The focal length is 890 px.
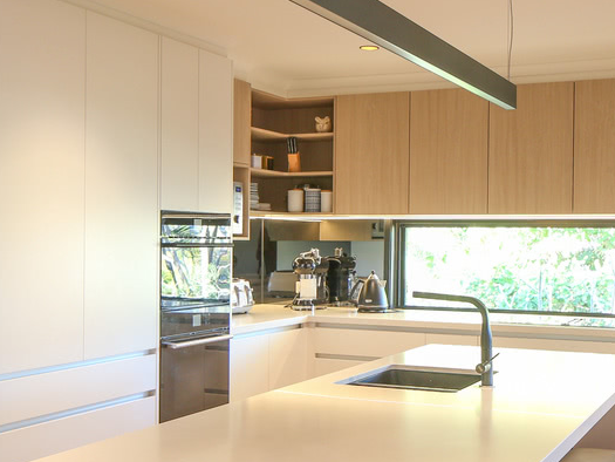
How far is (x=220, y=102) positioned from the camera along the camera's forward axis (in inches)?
182

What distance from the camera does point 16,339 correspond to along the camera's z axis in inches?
131

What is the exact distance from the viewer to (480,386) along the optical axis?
9.29ft

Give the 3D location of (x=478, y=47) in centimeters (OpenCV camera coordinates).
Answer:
(93, -99, 483)

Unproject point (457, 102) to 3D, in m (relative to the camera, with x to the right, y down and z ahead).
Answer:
(0.91, -0.78, 5.42)

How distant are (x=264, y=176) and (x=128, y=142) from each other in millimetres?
2201

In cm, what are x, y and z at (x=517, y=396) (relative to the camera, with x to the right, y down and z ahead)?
(63, 50, 265)

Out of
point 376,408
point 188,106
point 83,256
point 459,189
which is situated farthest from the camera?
point 459,189

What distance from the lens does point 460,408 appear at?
8.17ft

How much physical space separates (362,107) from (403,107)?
11.1 inches

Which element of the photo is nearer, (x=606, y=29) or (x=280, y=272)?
(x=606, y=29)

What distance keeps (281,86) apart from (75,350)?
2.79 meters

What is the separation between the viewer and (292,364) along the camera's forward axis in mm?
5309

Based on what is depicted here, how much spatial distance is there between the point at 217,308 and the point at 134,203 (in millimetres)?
827

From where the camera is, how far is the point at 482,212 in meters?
5.35

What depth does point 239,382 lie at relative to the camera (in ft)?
15.6

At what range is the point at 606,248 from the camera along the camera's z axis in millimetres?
5413

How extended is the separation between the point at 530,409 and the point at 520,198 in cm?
293

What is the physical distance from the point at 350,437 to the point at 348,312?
3464mm

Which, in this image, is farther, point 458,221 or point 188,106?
point 458,221

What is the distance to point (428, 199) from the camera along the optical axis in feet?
18.0

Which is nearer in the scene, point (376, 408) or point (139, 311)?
point (376, 408)

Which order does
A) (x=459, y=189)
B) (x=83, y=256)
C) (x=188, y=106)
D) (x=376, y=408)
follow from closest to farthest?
(x=376, y=408)
(x=83, y=256)
(x=188, y=106)
(x=459, y=189)
